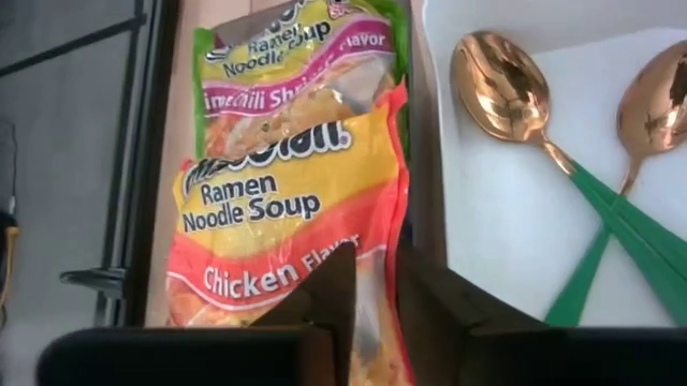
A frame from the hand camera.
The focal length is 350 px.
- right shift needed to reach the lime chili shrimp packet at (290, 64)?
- no
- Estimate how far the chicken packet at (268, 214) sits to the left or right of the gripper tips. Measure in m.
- For the chicken packet at (268, 214): 0.042 m to the left.
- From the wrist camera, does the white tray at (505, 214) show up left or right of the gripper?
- My answer: right.
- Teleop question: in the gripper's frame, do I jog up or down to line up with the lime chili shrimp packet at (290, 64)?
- In the gripper frame, pointing straight at the lime chili shrimp packet at (290, 64) requires the gripper to move up.
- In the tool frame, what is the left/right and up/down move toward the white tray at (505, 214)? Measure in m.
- The sideways and vertical offset from the gripper's axis to the white tray at (505, 214) is 0.081 m to the right and 0.022 m down.
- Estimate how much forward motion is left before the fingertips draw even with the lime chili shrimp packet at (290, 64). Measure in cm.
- 8.5 cm along the approach axis.
